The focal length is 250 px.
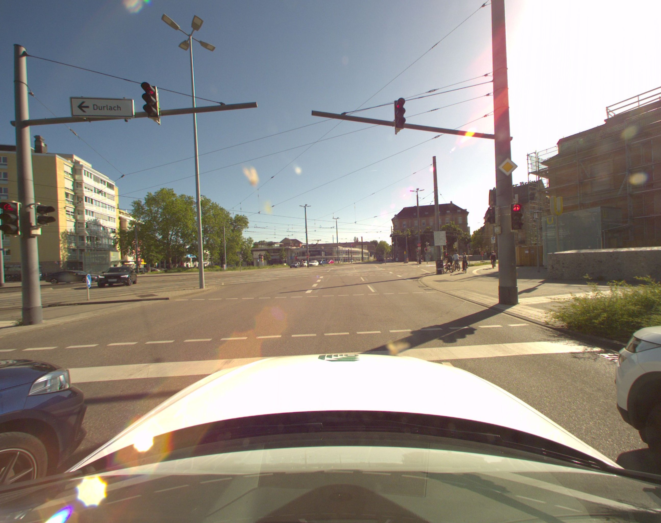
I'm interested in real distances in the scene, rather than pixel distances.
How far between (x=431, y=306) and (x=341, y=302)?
10.1 feet

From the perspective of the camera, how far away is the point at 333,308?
7933 millimetres

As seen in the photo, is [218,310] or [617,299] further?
[218,310]

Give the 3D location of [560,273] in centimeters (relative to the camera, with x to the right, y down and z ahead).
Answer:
(1161, 66, 1273)

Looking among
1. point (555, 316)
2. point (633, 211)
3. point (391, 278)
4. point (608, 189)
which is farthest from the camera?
point (608, 189)

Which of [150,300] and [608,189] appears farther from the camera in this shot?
[608,189]

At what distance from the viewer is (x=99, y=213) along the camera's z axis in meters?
55.6

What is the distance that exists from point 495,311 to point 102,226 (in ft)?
253

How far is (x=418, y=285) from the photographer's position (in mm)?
14647

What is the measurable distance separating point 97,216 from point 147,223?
11.4 m

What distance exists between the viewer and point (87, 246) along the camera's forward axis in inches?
2028

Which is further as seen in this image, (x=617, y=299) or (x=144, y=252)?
(x=144, y=252)

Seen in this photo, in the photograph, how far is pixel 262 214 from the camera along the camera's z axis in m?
20.5

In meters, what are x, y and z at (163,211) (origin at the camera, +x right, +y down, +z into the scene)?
(-38.54, -10.79, 55.44)

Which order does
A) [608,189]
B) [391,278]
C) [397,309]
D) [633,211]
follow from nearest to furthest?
[397,309] < [391,278] < [633,211] < [608,189]

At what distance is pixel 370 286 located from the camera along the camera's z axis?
48.1ft

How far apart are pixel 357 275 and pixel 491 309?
1560 centimetres

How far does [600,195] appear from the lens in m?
23.1

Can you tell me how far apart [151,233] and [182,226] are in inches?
251

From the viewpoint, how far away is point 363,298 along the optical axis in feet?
32.6

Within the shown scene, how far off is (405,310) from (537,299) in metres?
4.53

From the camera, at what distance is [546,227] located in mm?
19729

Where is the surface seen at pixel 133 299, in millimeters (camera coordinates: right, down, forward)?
(-8453, 1635, 10357)
